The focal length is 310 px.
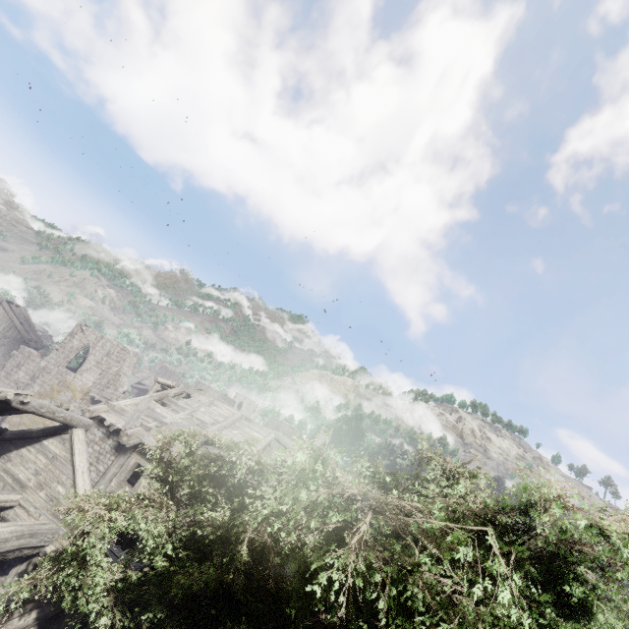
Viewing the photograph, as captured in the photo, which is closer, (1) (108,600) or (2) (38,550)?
(1) (108,600)

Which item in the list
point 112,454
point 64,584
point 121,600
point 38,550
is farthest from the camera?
point 112,454

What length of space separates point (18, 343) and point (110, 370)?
16.1 m

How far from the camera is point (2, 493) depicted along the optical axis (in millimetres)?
10453

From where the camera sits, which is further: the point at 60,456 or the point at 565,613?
the point at 60,456

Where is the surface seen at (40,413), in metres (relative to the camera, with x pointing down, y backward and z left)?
(3.35, -10.66, 9.28)

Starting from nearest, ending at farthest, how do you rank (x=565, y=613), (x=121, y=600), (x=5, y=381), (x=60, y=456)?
(x=565, y=613) < (x=121, y=600) < (x=60, y=456) < (x=5, y=381)

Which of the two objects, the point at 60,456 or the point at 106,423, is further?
the point at 106,423

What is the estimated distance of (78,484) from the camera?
10.8 meters

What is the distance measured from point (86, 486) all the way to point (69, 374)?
79.7 feet

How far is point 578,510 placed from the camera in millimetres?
3457

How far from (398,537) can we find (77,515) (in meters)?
6.17

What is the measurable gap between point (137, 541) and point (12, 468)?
8729 millimetres

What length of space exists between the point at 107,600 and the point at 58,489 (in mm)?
6728

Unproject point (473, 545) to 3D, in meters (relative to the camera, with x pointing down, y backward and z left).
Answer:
(2.74, -3.73, -1.88)

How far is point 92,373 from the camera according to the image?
97.4ft

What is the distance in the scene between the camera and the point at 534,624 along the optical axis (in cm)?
321

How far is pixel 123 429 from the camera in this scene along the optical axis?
14.7 metres

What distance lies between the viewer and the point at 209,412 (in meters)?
18.8

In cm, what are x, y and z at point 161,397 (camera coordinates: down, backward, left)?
(503, -1903, 925)

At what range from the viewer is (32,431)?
473 inches

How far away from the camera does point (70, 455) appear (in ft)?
37.9

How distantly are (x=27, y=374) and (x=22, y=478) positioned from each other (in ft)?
88.8
